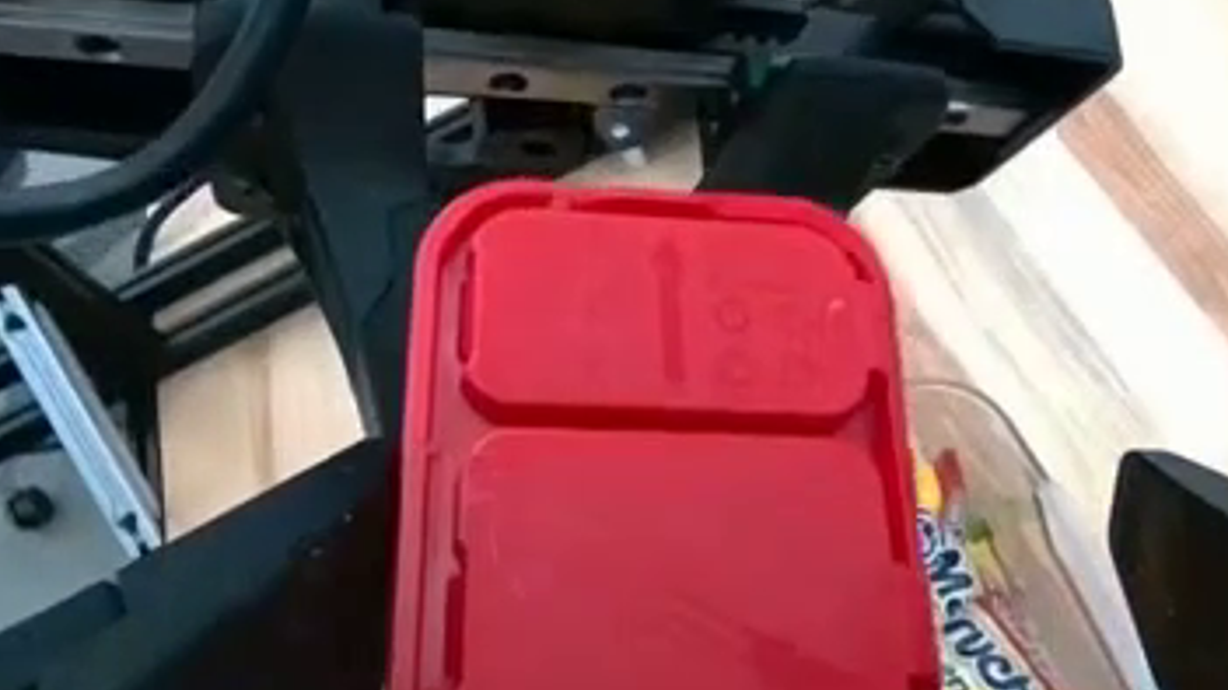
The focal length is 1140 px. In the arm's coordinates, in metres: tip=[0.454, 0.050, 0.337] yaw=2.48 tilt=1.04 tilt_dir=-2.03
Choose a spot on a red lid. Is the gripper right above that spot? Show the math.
Red lid: at (648, 537)
Where the gripper would land: (776, 492)
Offset right in the image ≈ -0.008 m
Offset up in the image ≈ -0.009 m
Image right, in the arm's axes = (cos(yaw), sin(yaw)) = (cos(2.48), sin(2.48)) = (-0.789, 0.614)
Image up, in the arm's axes = (-sin(yaw), cos(yaw)) = (-0.614, -0.789)
Move = offset right * image right + offset up * image up = -0.008 * (-0.789, 0.614) + (-0.009) * (-0.614, -0.789) = (0.012, 0.002) m
Target = tip + move = (0.454, 0.050) + (0.012, 0.002) = (0.466, 0.052) m
Distance to move = sqrt(0.012^2 + 0.002^2) = 0.012 m
Lined up (within 0.02 m)? 0.012 < 0.02, so yes
